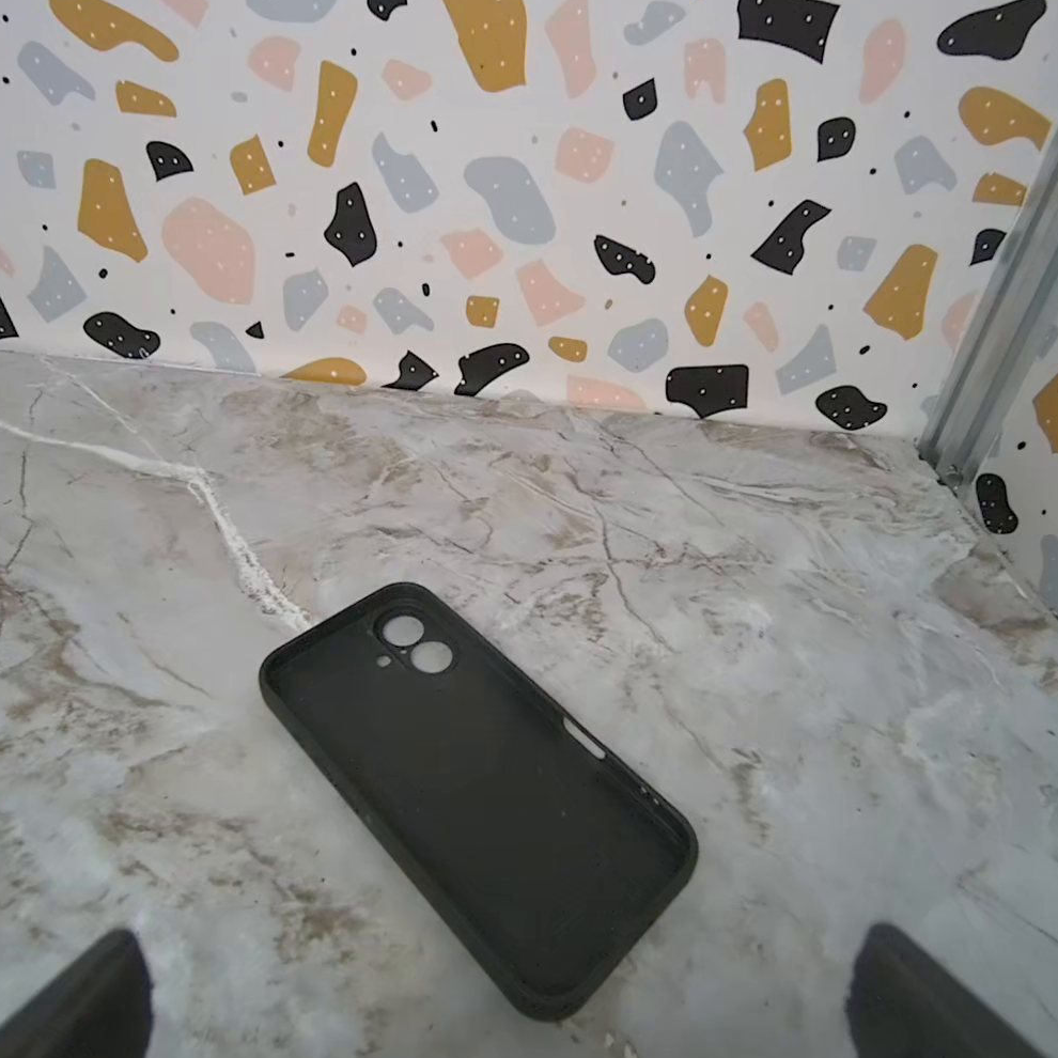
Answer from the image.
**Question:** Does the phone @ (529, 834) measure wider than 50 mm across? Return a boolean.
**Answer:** true

